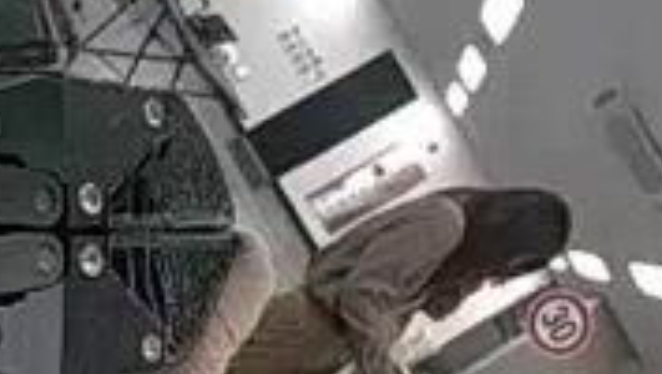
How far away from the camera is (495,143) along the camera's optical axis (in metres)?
6.901

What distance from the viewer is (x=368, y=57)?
680.1 cm

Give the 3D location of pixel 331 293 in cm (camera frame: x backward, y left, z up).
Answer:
(-183.2, -0.7, -23.7)

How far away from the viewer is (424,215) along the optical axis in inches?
76.51

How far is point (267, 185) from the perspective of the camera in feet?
22.402

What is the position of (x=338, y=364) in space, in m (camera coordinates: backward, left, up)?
(-1.841, -0.022, -0.398)

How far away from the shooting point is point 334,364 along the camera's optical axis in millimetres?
1835

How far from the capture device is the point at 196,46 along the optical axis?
545.0 centimetres

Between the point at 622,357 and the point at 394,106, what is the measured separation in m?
2.793

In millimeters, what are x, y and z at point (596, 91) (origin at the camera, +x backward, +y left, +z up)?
(-4462, -1507, 550)

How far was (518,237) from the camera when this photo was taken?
6.100ft

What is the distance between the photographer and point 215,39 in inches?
215.42

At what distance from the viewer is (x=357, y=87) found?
6791mm
